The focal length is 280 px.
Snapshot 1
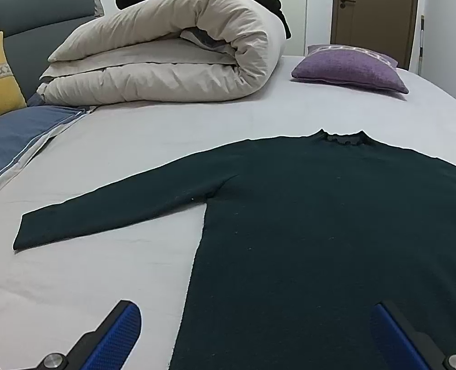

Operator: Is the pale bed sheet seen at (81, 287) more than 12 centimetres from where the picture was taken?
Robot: yep
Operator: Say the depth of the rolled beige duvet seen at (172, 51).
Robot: The camera depth at the rolled beige duvet seen at (172, 51) is 78.5 centimetres.
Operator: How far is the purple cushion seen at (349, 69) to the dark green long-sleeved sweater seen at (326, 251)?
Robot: The estimated distance from the dark green long-sleeved sweater seen at (326, 251) to the purple cushion seen at (349, 69) is 79.1 centimetres.
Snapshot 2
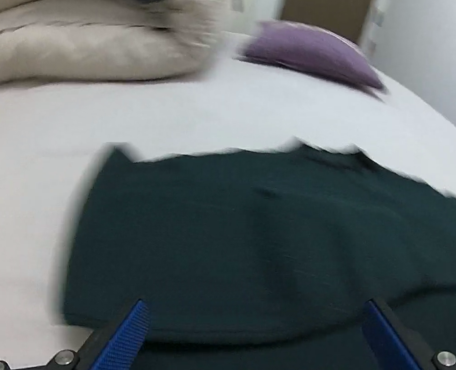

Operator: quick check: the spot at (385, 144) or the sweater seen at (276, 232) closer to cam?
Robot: Between the sweater seen at (276, 232) and the spot at (385, 144), the nearer to the camera turns out to be the sweater seen at (276, 232).
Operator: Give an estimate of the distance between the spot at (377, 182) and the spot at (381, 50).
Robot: The straight-line distance between the spot at (377, 182) and the spot at (381, 50) is 249.2 centimetres.
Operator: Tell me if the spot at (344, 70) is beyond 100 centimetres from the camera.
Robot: nope
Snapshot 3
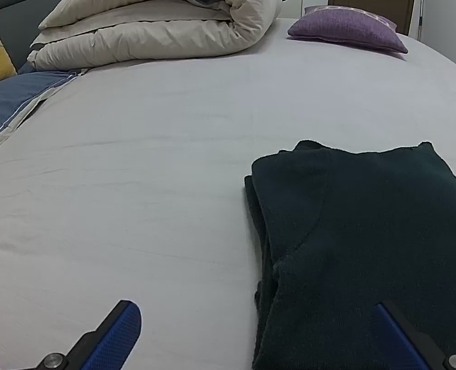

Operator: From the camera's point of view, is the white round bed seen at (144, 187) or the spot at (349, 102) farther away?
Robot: Seen from the camera, of the spot at (349, 102) and the white round bed seen at (144, 187) the further one is the spot at (349, 102).
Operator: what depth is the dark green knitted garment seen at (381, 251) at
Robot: In camera coordinates, the dark green knitted garment seen at (381, 251) has a depth of 21.8 centimetres.
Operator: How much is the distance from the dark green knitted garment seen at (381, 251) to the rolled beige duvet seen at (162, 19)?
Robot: The 3D distance between the dark green knitted garment seen at (381, 251) and the rolled beige duvet seen at (162, 19) comes to 81.2 centimetres.
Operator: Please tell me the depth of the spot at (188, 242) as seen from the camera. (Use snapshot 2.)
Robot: The camera sees the spot at (188, 242) at a depth of 19.8 centimetres.
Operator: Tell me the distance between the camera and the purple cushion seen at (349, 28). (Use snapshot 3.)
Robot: The purple cushion seen at (349, 28) sits 77.9 centimetres from the camera.
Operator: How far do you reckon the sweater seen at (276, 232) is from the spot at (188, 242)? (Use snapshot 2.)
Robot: Measured in 3D, the distance from the sweater seen at (276, 232) to the spot at (188, 242) is 7.1 centimetres.
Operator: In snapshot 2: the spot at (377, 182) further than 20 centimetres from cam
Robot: yep
